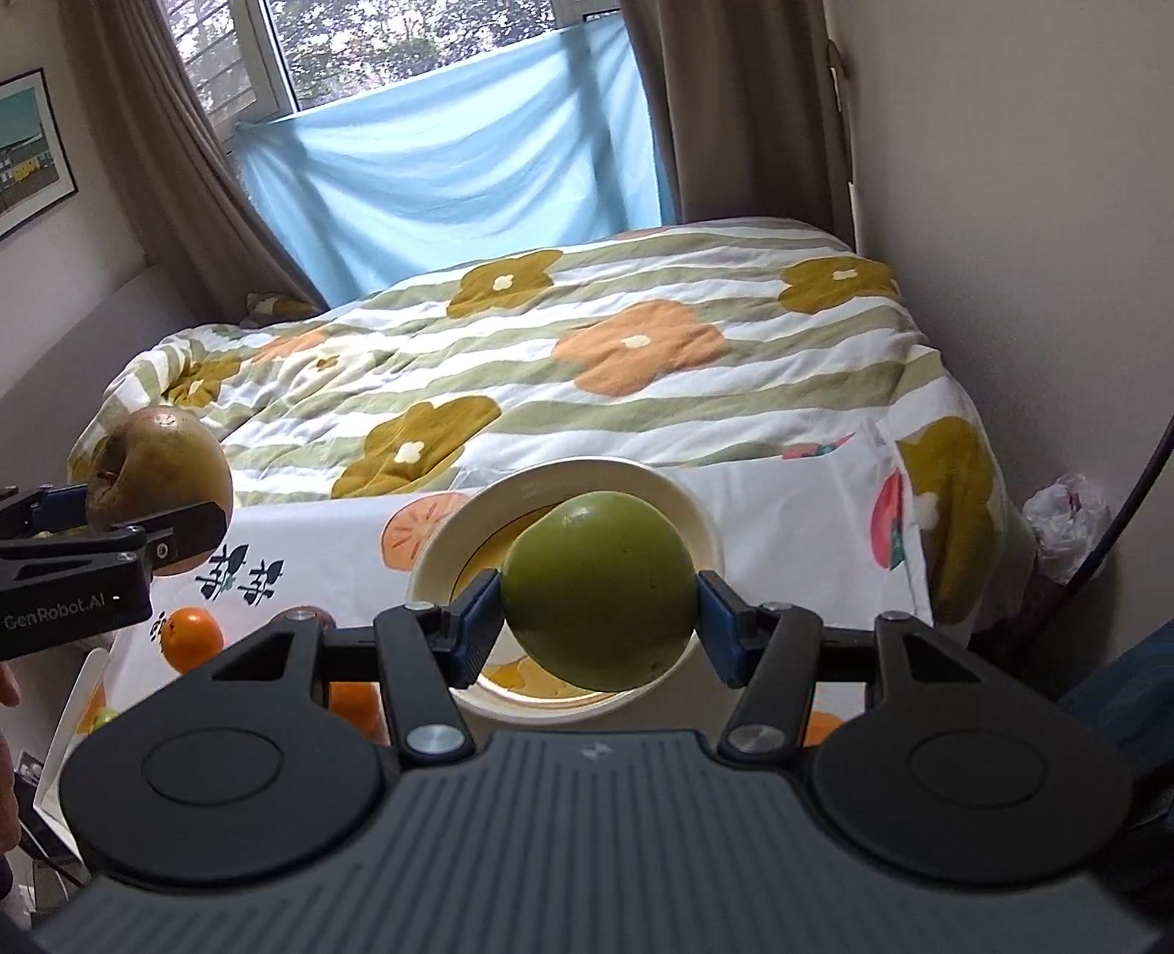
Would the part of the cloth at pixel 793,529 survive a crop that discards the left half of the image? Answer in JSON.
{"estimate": "yes"}
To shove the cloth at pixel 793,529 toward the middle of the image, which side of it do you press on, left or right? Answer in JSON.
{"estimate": "right"}
